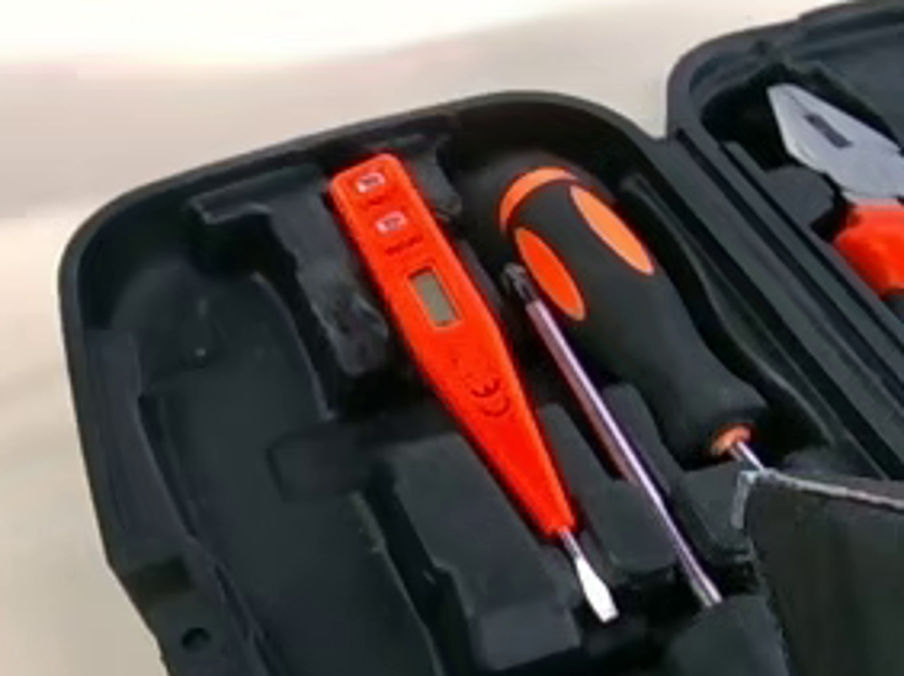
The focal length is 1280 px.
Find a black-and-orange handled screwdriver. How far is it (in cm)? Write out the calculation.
Pixel: (543, 209)
Edge pixels: (582, 347), (664, 270)
Span in pixels = sqrt((664 - 582)^2 + (347 - 270)^2) = 112 px
Physical span: about 2.3 cm
Depth = focal length * physical span / span in pixels = 1280 * 2.3 / 112 = 26.3 cm
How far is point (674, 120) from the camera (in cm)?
29.1
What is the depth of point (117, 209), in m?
0.276
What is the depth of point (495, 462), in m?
0.238
